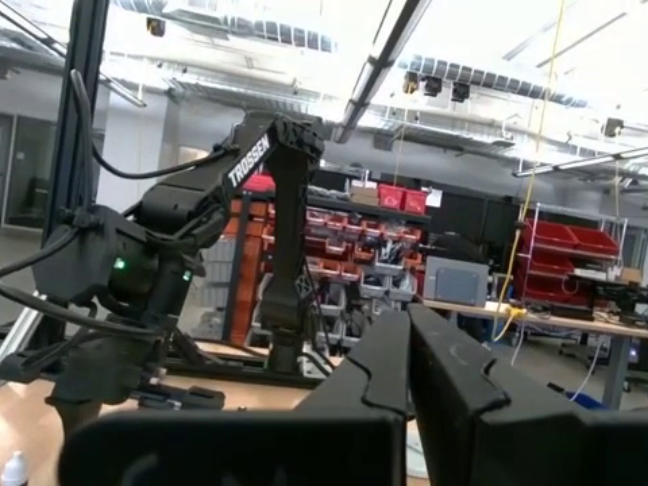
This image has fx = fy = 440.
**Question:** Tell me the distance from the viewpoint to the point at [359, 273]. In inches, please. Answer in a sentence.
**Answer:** From where the picture was taken, the point at [359, 273] is about 90.0 in away.

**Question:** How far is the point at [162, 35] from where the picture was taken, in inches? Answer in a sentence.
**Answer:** In this image, the depth of the point at [162, 35] is roughly 159.5 in.

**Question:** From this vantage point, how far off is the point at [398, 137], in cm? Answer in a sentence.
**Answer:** The point at [398, 137] has a depth from the camera of 460.2 cm.

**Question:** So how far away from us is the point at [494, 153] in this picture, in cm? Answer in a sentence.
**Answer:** The point at [494, 153] sits 458.9 cm from the camera.

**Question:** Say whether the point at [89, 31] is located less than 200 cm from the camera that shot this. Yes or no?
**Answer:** yes

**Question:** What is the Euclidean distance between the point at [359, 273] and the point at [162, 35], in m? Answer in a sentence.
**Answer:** distance from the point at [359, 273] to the point at [162, 35] is roughly 3.135 m

